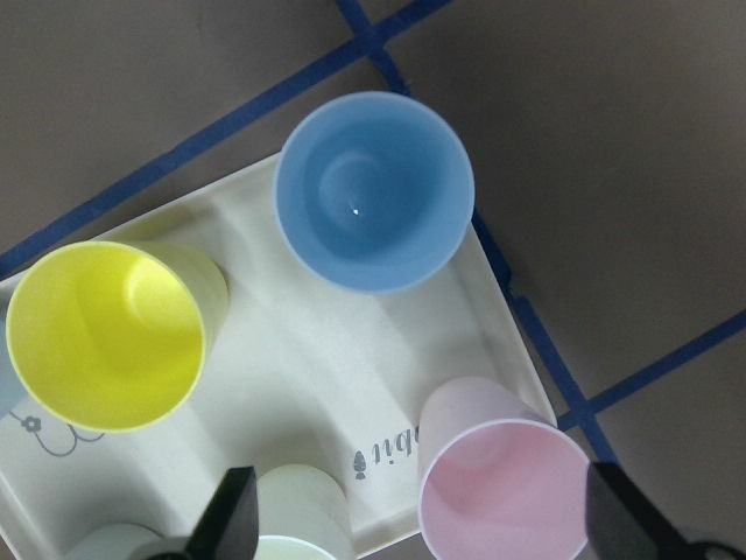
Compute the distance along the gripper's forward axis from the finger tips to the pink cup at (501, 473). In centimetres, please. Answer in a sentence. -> The forward distance from the fingertips along the gripper's pointing direction to the pink cup at (501, 473) is 12.0 cm.
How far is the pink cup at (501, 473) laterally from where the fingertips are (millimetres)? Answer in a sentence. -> Measured left/right from the fingertips, the pink cup at (501, 473) sits 54 mm to the right.
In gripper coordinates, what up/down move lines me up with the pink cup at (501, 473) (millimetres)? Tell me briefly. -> You'd move 56 mm down.
